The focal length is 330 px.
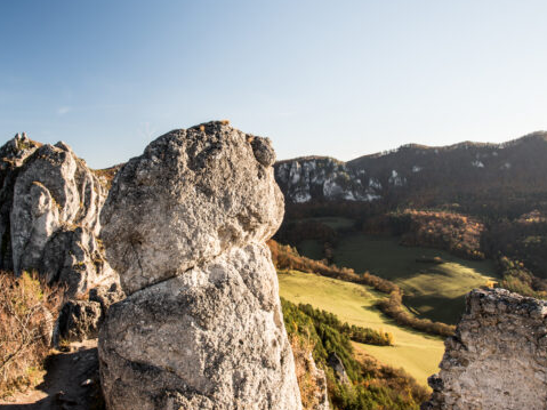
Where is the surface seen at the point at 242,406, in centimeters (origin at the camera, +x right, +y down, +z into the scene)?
(-52, 316, 518)

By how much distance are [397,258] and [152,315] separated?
281 ft

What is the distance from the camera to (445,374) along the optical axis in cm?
702

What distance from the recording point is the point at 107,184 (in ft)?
126

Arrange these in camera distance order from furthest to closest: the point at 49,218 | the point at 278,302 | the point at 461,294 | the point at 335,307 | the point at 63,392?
1. the point at 461,294
2. the point at 335,307
3. the point at 49,218
4. the point at 63,392
5. the point at 278,302

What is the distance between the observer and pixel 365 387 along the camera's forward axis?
20.0 metres

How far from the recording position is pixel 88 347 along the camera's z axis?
44.7 ft

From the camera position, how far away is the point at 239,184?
5.94 metres

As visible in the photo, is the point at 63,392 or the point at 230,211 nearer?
the point at 230,211

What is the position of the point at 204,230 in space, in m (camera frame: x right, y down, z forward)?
(-1.20, 0.43, 5.50)

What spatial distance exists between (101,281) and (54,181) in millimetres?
10137

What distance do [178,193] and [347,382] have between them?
55.9 feet

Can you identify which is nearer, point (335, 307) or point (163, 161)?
point (163, 161)

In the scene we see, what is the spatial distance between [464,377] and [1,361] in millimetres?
12446

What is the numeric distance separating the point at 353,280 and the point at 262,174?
212ft

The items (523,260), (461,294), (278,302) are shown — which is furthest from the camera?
(523,260)

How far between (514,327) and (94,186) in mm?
33896

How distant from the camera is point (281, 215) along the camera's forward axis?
718 centimetres

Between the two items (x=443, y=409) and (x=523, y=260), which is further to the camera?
(x=523, y=260)

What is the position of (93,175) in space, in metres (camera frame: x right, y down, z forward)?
(-19.06, -3.12, 32.12)

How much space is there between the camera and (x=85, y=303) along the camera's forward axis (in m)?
15.1

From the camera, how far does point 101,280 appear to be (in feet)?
85.2

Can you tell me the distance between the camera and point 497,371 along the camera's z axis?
6627mm
